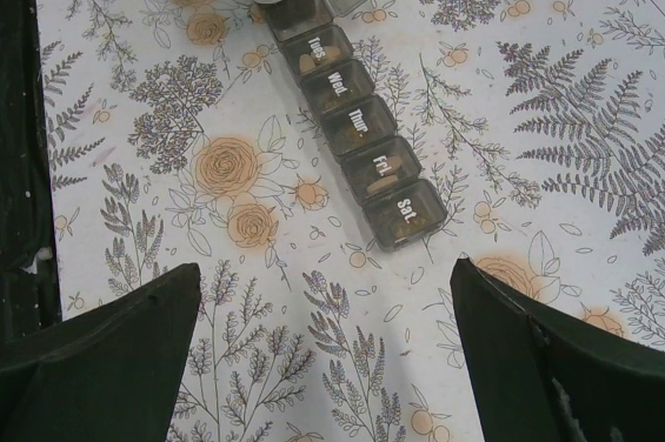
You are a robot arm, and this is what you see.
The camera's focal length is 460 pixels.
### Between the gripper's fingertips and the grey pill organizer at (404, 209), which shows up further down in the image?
the gripper's fingertips

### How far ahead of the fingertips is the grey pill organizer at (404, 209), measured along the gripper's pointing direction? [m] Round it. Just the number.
0.08

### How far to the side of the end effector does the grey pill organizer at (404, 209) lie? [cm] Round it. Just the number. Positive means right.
+4

